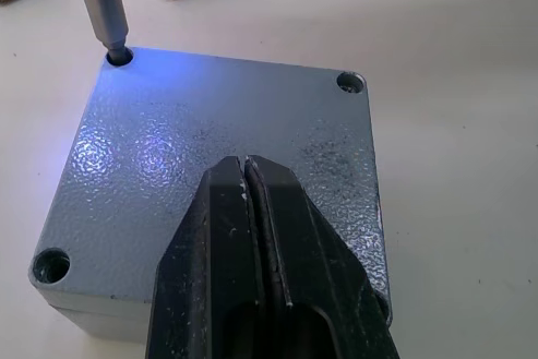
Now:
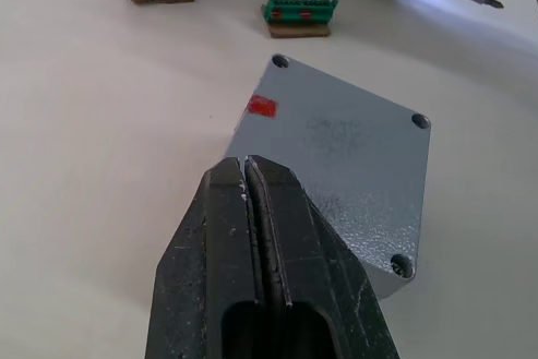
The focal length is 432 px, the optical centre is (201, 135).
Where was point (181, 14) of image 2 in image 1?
[56, 0]
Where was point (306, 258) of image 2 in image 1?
on the gripper
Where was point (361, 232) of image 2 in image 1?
hidden
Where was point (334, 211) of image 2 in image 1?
hidden
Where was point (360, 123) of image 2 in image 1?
[271, 88]
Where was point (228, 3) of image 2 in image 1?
out of view
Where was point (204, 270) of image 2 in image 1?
on the gripper
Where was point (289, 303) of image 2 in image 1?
on the gripper
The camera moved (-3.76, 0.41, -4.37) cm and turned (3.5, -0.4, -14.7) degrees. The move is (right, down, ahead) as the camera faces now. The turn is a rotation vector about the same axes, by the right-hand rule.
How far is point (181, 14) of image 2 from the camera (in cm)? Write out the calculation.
Match in image 1: (56, 0)
Lens distortion: small
Without the rotation = (56, 0) rotated by (-3.5, 0.4, 14.7) degrees = (97, -3)
Disparity in x = 97 - 181 = -84 px
Pixels from centre = 97 - 201 = -104 px
Depth = (focal length * move right - pixels from centre * move ahead) / disparity = (432 * (-3.76) - (-104) * (-4.37)) / (-84) = (-1624.32 - 454.48) / (-84) = -2078.8 / (-84) = 24.7 cm
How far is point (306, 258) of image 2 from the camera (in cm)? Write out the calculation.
Match in image 1: it moves with the camera, so can't triangulate
Depth by eye ~ 6.1 cm
